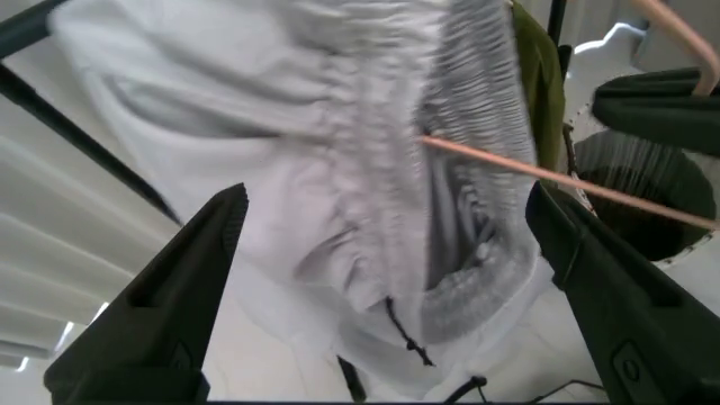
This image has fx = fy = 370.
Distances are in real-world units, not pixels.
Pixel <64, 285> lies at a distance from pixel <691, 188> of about 204.1 cm.
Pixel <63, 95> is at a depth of 92.1 cm.
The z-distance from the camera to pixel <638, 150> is 108.2 cm.
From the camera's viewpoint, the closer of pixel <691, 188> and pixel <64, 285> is pixel <691, 188>.
